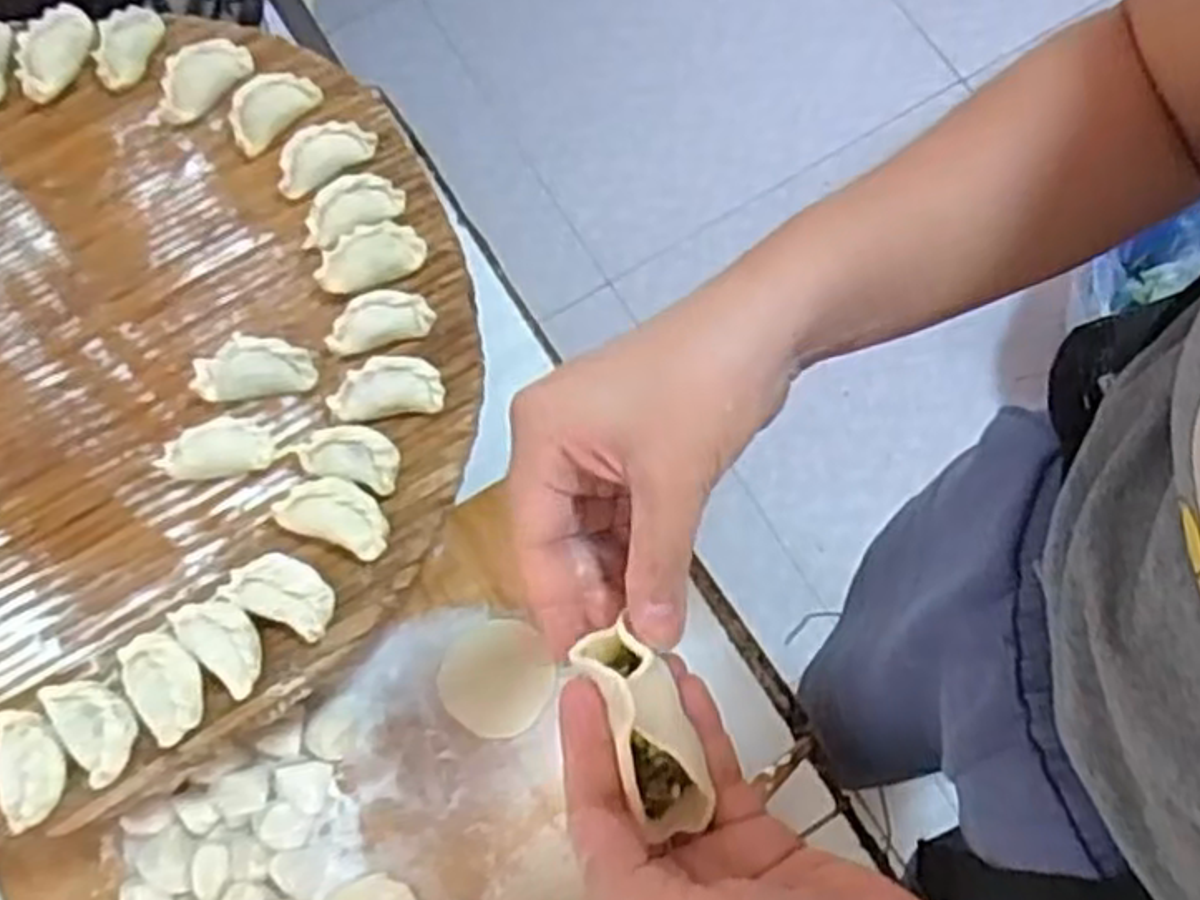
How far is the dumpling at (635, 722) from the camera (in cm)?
33.2
